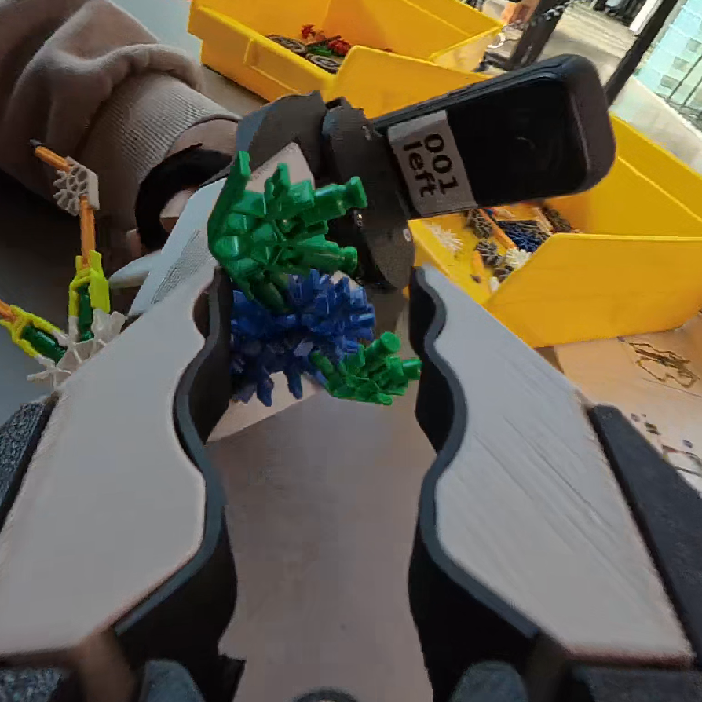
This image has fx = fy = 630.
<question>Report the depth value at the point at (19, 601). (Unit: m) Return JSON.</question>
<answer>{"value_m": 0.066}</answer>
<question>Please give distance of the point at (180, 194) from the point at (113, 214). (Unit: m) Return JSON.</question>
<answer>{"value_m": 0.091}</answer>
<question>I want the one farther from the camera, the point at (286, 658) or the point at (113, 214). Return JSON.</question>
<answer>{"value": "point at (113, 214)"}</answer>
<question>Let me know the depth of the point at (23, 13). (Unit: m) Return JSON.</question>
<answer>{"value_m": 0.286}</answer>
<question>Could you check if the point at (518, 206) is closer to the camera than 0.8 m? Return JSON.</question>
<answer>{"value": true}</answer>
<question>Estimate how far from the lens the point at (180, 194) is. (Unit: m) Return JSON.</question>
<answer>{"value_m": 0.239}</answer>
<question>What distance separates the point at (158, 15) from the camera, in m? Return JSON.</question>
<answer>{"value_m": 0.620}</answer>
